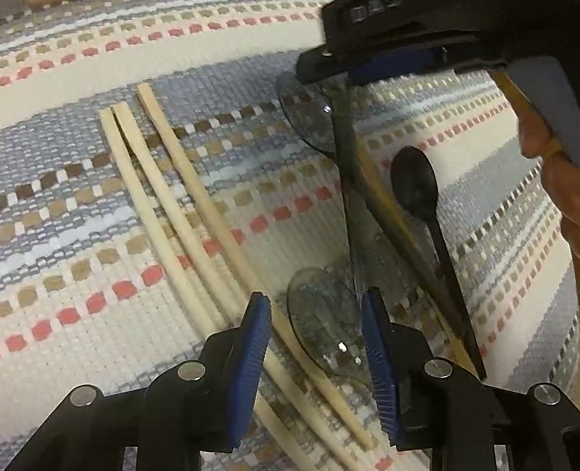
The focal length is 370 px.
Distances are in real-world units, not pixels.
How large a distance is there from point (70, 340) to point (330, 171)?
14.5cm

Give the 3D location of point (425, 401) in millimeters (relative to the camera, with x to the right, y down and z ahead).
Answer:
(29, 37, 70)

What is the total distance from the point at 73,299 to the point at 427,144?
22.3 centimetres

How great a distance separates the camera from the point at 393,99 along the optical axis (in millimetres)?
231

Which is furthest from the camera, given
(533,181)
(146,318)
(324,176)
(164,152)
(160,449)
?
(533,181)

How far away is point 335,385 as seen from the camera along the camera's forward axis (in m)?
0.148

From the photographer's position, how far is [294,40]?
21.6cm

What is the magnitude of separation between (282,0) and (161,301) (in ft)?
0.733

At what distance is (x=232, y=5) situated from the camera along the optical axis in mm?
208

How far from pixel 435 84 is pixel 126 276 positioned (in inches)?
10.37

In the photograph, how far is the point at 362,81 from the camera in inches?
7.84

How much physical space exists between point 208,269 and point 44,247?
6.9 cm

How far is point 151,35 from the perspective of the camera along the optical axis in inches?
6.88

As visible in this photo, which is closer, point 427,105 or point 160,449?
point 160,449

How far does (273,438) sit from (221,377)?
67 mm

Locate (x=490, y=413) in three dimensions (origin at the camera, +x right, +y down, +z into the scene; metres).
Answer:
(0.041, 0.038, 0.061)

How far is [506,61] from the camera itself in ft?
0.318

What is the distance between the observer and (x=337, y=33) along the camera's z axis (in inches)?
4.27

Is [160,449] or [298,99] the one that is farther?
[298,99]

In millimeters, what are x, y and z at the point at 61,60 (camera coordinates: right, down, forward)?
(-122, -88, 148)

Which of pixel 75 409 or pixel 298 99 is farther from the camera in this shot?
pixel 298 99

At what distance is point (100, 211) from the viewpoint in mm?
136

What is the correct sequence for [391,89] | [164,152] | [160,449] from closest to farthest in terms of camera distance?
[160,449] < [164,152] < [391,89]
